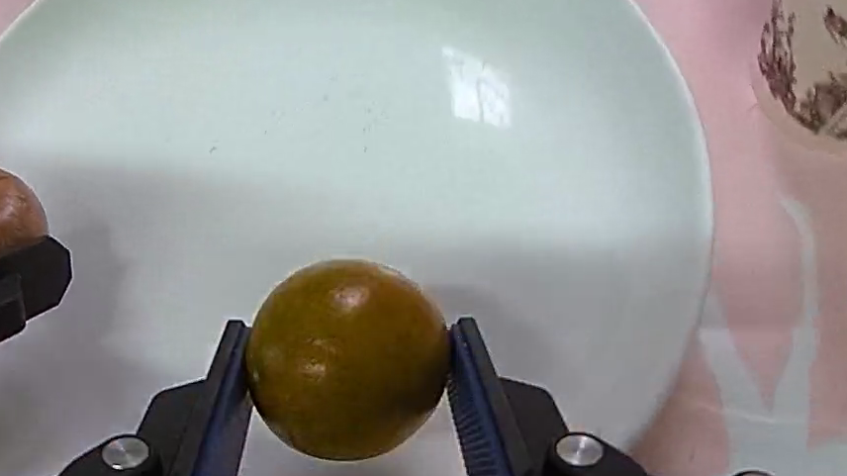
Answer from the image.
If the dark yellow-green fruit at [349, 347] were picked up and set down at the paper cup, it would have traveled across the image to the right.
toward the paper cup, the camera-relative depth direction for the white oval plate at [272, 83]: closer
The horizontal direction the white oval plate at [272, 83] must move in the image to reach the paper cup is right.
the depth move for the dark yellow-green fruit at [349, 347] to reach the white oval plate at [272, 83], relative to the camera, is farther
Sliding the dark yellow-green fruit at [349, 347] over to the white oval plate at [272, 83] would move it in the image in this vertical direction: up.
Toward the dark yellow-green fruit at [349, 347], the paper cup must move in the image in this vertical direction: down.
